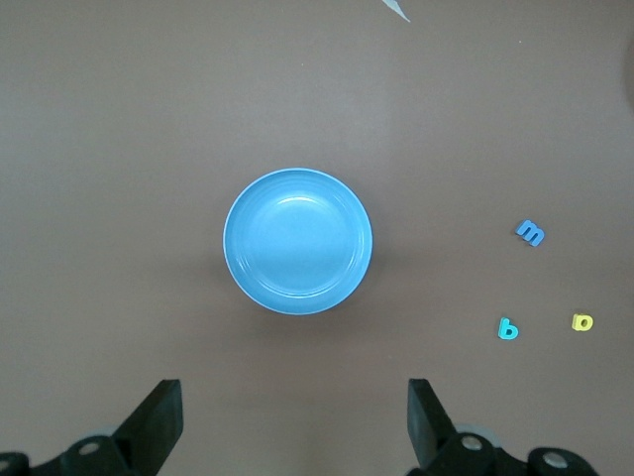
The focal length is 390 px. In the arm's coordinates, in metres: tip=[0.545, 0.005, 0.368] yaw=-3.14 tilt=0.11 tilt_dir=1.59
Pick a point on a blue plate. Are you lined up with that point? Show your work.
Blue plate: at (298, 232)
Spot straight below the gripper: (312, 235)
Error right in the image ≈ -0.018 m
Error up in the image ≈ 0.004 m
Image right, in the arm's axes = (cos(yaw), sin(yaw)) = (cos(-3.14), sin(-3.14)) = (-1.000, -0.002)
Image up, in the arm's axes = (-sin(yaw), cos(yaw)) = (0.002, -1.000)
Move = error right × image right + error up × image up = -0.018 × (-1.000, -0.002) + 0.004 × (0.002, -1.000) = (0.018, -0.004) m
Target = tip + move = (0.545, 0.005) + (0.018, -0.004) = (0.563, 0.001) m
Distance to move = √(0.018² + (-0.004)²) = 0.018 m
Lined up (within 0.02 m)? 0.018 < 0.02, so yes
